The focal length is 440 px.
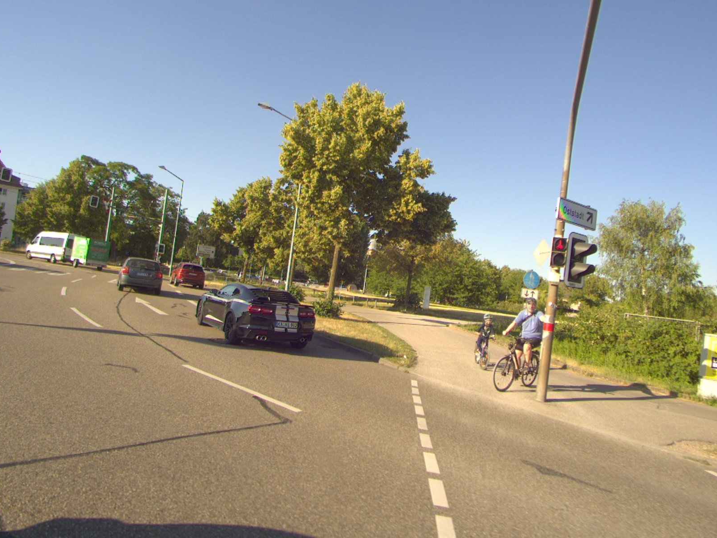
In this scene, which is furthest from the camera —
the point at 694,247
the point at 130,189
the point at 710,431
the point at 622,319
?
the point at 130,189

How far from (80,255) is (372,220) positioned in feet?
87.3

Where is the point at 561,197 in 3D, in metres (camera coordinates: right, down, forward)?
(3.58, -1.20, 7.80)

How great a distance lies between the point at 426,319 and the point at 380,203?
10.9 m

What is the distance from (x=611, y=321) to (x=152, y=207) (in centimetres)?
6426

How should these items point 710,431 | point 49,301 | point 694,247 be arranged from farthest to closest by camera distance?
point 694,247
point 49,301
point 710,431

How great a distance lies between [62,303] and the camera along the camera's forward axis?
12434 mm

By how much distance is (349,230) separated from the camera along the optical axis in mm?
16947

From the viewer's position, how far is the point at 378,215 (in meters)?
18.1

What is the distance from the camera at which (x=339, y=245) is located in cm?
1878

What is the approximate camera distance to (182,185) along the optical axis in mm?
45172

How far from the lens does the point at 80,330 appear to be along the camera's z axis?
8.78 metres

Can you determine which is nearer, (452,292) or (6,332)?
(6,332)

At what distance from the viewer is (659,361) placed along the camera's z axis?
47.9 ft

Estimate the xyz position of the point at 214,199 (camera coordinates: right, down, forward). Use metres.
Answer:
(-11.77, -5.46, 36.63)

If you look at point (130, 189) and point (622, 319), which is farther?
point (130, 189)

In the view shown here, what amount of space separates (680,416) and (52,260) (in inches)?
1729

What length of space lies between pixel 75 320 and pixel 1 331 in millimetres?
2271

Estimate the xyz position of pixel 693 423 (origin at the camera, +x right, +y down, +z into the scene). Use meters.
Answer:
(6.04, 2.68, 7.86)

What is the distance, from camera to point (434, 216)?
19.4 m

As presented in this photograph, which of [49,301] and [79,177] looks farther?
[79,177]

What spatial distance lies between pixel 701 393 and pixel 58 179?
60185 millimetres

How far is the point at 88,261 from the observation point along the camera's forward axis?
113 feet
